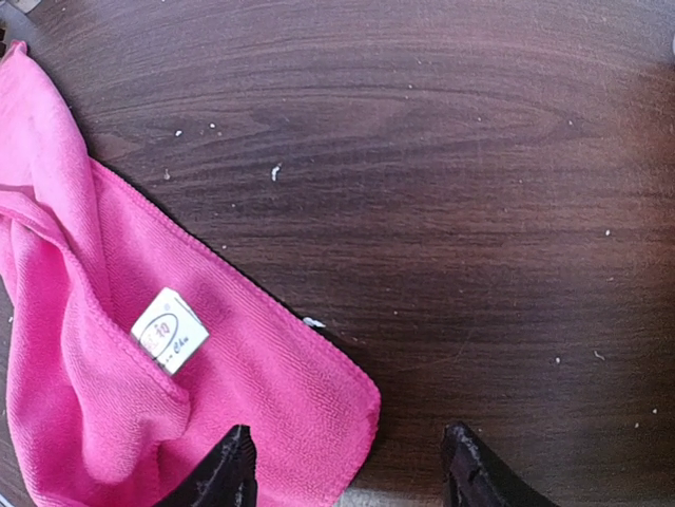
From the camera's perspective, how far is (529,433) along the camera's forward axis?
11.7 centimetres

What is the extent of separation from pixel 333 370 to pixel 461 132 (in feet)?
0.376

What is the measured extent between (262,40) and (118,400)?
0.641 feet

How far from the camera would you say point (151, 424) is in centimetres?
11.5

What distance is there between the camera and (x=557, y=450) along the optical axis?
0.113 meters

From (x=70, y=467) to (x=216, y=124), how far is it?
0.178 metres

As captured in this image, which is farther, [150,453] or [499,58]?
[499,58]

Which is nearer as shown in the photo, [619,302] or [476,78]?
[619,302]

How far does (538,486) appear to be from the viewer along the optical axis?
0.362 feet

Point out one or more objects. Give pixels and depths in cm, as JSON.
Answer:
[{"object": "white sewn-in tag", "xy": [169, 330], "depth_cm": 12.3}]

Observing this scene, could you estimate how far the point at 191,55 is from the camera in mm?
187

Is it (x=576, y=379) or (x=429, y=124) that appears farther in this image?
(x=429, y=124)

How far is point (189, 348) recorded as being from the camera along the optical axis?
123 millimetres

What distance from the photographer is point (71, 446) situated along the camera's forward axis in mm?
106

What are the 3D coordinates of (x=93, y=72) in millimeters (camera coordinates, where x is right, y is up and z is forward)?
(-195, 139, 207)

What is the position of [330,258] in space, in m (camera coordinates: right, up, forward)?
(-0.005, -0.003, 0.145)

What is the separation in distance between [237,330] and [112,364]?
0.183 ft

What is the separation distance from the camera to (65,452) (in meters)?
0.103
